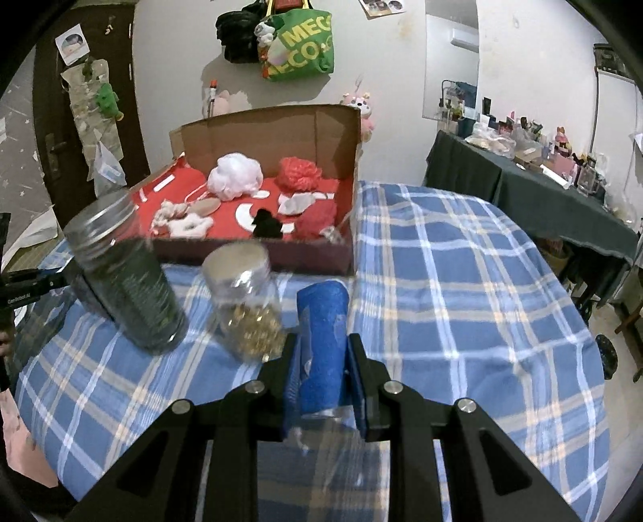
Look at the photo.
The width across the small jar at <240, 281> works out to 4.1 cm.
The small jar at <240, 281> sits 12.5 cm from the camera.
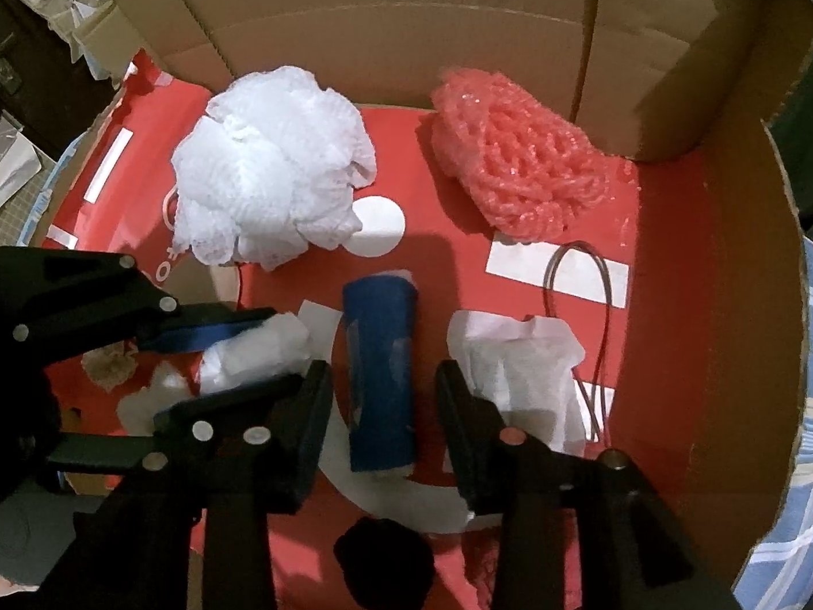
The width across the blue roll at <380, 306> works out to 2.2 cm.
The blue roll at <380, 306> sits 13.0 cm from the camera.
